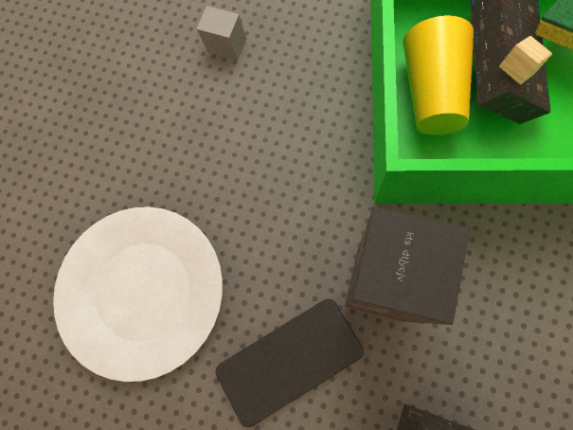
(1) Work out how far the spot at (530, 200) is from the camera's viewpoint.
[a] 84.8 centimeters
[b] 48.6 centimeters
[c] 147.9 centimeters
[d] 27.8 centimeters
Solution: b
(2) In this image, is the cup located at (439, 73) over 19 centimeters away from the camera?
[a] No
[b] Yes
Solution: b
(3) Looking at this photo, is the spot at (413, 281) farther from the camera than the phone located at (288, 362)?
[a] Yes
[b] No
Solution: b
(4) Please compute the straight-line distance between the cup located at (439, 73) and the box located at (496, 36).
[a] 14.5 centimeters
[b] 7.7 centimeters
Solution: b
(5) farther from camera: the box located at (496, 36) than the spot at (150, 180)?
[a] No
[b] Yes
Solution: a
